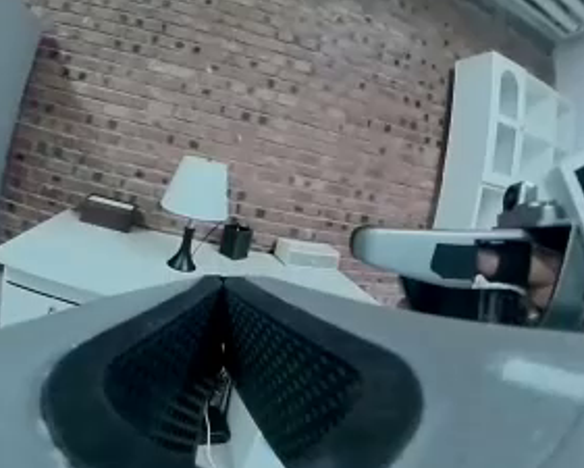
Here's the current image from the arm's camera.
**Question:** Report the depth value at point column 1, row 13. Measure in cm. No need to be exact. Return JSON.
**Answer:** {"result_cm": 53}

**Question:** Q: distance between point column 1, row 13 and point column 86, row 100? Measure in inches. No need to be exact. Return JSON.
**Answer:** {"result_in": 20}

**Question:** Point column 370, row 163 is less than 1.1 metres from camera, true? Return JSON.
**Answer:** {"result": false}

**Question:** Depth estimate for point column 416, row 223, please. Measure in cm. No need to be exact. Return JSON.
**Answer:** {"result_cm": 180}

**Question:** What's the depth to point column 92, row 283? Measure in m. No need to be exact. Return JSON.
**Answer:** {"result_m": 0.73}

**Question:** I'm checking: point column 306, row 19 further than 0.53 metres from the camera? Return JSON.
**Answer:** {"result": true}

